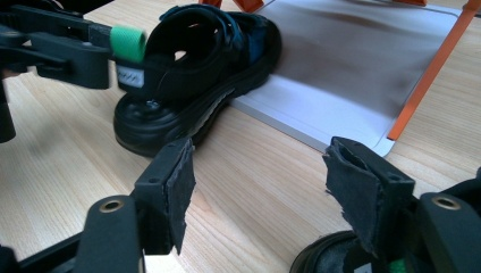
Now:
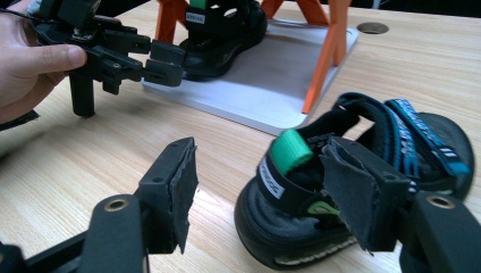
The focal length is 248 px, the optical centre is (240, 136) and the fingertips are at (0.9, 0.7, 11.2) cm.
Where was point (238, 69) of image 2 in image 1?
[298, 62]
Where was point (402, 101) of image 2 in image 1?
out of view
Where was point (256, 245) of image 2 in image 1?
out of view
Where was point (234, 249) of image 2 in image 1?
out of view
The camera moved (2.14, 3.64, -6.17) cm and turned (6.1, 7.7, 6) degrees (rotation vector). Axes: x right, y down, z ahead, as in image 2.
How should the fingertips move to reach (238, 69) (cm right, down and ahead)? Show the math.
Match in image 1: (298, 62)
Lens distortion: small
Corrected for the turn = (298, 62) rotated by (-6.1, -7.7, -6) degrees = (256, 87)
Parallax in x = 256 − 238 = 18 px
Pixels from centre = 256 − 240 = 16 px
Depth = (focal length × move right − pixels from centre × move ahead) / parallax = (248 × 2.14 − 16 × (-6.17)) / 18 = (530.72 − (-98.72)) / 18 = 629.44 / 18 = 35.0 cm
Right of the camera = (x − centre x) × depth / focal length = (238 − 240) × 35.0 / 248 = -0.3 cm
Down from the camera = (y − centre y) × depth / focal length = (69 − 136) × 35.0 / 248 = -9.5 cm
From the fingertips = (right, down, depth) − fingertips = (-0.3, -9.5, 35.0) − (0.9, 0.7, 11.2) = (-1.2, -10.2, 23.8) cm
Between the fingers? no
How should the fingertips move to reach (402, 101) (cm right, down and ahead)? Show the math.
Match in image 1: out of view, so can't triangulate
Depth by eye ≈ 18.5 cm
Right of the camera = (x − centre x) × depth / focal length = (402 − 240) × 18.5 / 248 = 12.1 cm
Down from the camera = (y − centre y) × depth / focal length = (101 − 136) × 18.5 / 248 = -2.6 cm
From the fingertips = (right, down, depth) − fingertips = (12.1, -2.6, 18.5) − (0.9, 0.7, 11.2) = (11.2, -3.3, 7.3) cm
Between the fingers? no
